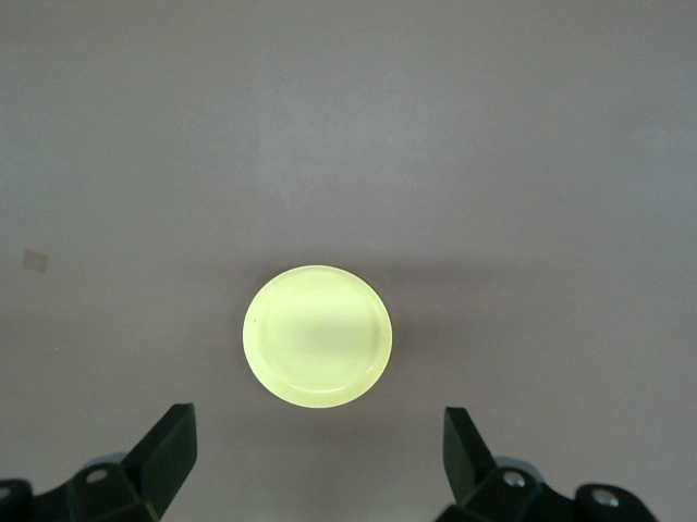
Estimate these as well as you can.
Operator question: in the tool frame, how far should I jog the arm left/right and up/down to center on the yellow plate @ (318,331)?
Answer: Left by 0.03 m / down by 0.07 m.
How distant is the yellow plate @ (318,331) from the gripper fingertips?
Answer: Approximately 0.37 m.
